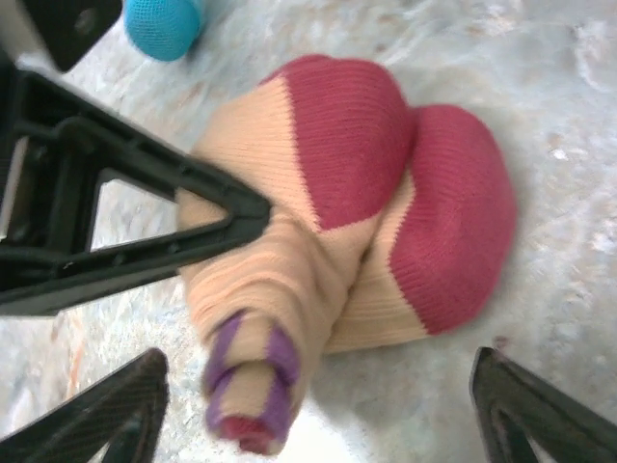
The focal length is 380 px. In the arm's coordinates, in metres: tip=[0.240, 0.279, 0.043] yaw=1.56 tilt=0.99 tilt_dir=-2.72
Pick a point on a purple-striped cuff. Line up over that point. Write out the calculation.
Purple-striped cuff: pixel (255, 387)
Going straight down, the gripper lands at: (320, 369)
Offset right in the image ~ -0.009 m
Offset up in the image ~ -0.004 m
Image right, in the arm's axes = (cos(yaw), sin(yaw)) = (cos(1.56), sin(1.56)) = (0.011, 1.000)
Image up, in the arm's axes = (-sin(yaw), cos(yaw)) = (-1.000, 0.011)
Move = offset right * image right + offset up * image up = -0.009 * (0.011, 1.000) + (-0.004) * (-1.000, 0.011) = (0.004, -0.009) m
New position = tip + move = (0.240, 0.279) + (0.004, -0.009) = (0.244, 0.270) m
Distance to move = sqrt(0.004**2 + (-0.009)**2) = 0.010 m
Lined up before the move (within 0.02 m)? 0.010 < 0.02, so yes
